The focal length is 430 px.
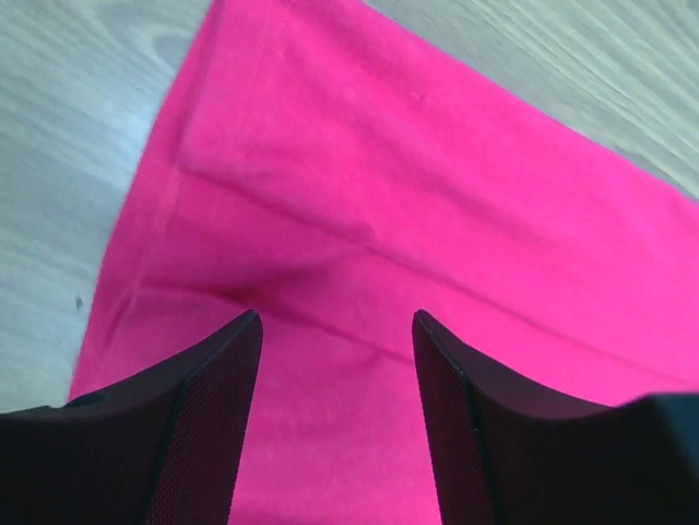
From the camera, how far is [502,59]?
21.1 centimetres

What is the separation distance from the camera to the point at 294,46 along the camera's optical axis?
0.177 metres

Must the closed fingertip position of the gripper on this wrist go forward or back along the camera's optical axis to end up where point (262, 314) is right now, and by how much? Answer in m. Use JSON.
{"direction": "forward", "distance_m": 0.040}

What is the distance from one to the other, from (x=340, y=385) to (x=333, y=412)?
1.4 cm

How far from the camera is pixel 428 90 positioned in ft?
0.651

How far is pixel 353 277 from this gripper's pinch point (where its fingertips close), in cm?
5.0

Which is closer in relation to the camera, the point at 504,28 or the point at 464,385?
the point at 464,385

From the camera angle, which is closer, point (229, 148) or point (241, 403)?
point (241, 403)

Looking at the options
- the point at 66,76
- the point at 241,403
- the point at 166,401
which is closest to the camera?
the point at 166,401

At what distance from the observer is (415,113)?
197 millimetres

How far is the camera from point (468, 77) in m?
0.203

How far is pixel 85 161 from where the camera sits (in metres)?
0.163

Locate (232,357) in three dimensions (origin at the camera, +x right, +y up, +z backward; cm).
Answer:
(-3.2, -2.3, -11.2)

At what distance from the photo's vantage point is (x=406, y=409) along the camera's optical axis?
215mm

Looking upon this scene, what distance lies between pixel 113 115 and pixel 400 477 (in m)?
0.211

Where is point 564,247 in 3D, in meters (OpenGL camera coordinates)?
(0.115, 0.011, -0.231)

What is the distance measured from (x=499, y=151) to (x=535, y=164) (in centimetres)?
2.3

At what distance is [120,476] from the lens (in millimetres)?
61

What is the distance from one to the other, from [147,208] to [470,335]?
6.37 inches

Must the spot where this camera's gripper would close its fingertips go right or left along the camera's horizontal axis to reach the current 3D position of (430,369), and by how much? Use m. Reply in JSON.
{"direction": "right", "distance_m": 0.027}

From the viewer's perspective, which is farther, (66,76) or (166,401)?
(66,76)

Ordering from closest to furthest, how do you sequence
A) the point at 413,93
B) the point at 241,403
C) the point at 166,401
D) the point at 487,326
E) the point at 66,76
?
the point at 166,401 < the point at 241,403 < the point at 66,76 < the point at 413,93 < the point at 487,326

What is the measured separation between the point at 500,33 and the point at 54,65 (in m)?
0.195

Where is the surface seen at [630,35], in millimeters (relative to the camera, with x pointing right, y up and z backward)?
(151, 127, -230)

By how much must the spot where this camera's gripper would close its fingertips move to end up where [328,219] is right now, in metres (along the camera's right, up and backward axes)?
(-0.005, 0.038, -0.041)

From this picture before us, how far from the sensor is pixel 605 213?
23.7 cm

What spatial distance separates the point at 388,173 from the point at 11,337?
6.59 inches
